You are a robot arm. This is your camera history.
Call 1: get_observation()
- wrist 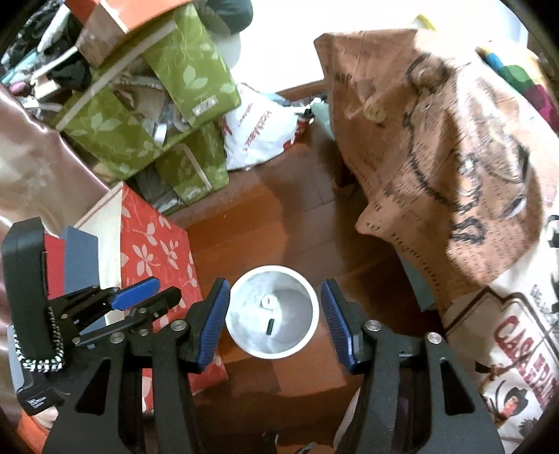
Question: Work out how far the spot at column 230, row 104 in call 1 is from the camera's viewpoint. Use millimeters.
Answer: 433

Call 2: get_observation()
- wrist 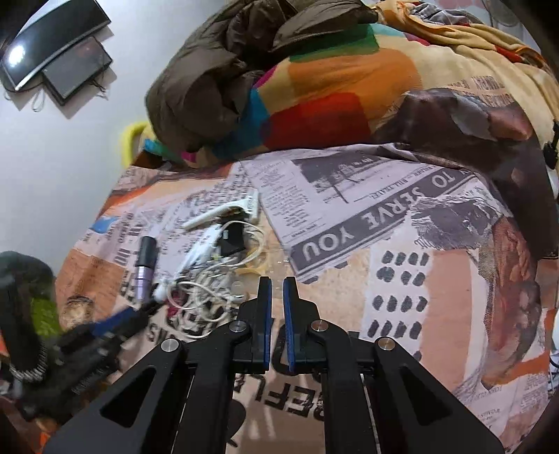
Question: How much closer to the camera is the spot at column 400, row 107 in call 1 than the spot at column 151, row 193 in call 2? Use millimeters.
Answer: 175

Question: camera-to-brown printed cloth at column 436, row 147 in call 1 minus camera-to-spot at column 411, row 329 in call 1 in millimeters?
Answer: -286

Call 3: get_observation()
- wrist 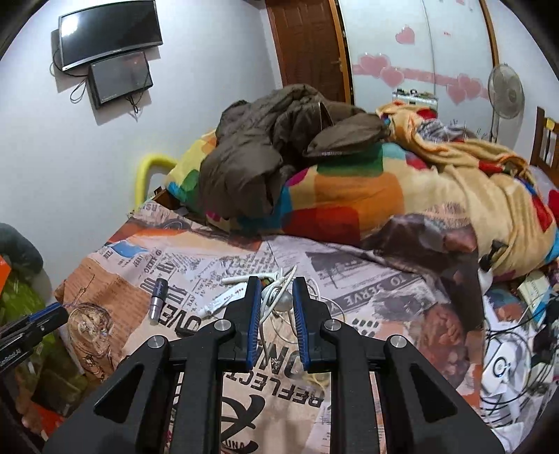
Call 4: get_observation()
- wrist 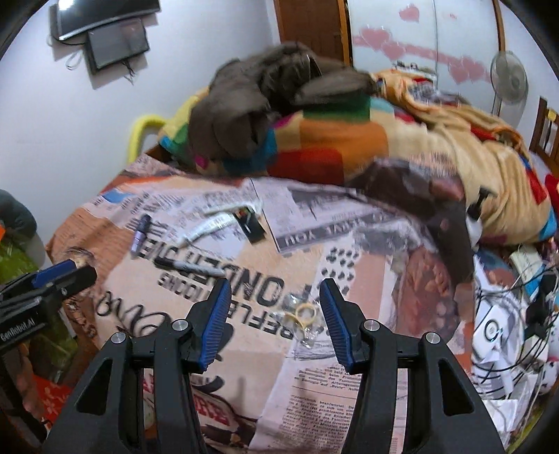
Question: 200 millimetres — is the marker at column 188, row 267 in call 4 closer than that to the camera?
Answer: no

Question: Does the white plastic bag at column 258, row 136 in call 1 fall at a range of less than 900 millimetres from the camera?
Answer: yes

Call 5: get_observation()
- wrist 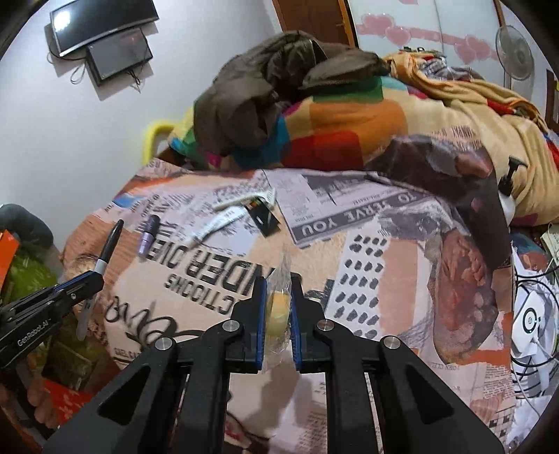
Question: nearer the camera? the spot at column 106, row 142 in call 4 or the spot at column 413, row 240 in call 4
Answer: spot at column 413, row 240 in call 4

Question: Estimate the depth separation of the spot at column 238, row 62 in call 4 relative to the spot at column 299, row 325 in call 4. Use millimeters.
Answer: 264

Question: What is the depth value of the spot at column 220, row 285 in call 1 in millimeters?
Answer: 105

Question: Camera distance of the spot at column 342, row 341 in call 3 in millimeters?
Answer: 65

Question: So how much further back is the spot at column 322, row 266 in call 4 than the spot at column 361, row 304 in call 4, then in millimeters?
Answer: 43

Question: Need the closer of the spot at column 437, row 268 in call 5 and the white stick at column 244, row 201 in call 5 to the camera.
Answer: spot at column 437, row 268 in call 5

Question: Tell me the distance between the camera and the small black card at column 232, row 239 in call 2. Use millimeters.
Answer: 207

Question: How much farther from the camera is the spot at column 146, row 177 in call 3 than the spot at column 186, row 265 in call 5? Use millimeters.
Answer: 878

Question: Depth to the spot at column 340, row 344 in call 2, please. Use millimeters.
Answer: 63

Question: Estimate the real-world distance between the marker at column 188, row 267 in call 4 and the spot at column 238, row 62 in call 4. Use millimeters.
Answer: 579

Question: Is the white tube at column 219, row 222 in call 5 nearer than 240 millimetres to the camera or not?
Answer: no

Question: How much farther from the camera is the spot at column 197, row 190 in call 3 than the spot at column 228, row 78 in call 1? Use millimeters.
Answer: 282

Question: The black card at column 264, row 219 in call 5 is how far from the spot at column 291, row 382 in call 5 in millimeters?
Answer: 204

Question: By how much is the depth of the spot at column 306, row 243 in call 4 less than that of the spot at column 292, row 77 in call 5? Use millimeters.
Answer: 106

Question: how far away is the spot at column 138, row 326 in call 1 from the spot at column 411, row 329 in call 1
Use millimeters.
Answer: 604

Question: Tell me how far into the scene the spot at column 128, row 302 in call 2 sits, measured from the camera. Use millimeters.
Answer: 241

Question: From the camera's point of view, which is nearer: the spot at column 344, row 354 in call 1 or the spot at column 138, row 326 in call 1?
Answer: spot at column 344, row 354 in call 1

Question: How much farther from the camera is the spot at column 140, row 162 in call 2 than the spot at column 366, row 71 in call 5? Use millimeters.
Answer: 281

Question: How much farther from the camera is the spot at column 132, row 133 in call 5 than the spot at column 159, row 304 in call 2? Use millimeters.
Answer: 805

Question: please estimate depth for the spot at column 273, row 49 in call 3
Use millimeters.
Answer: 1983

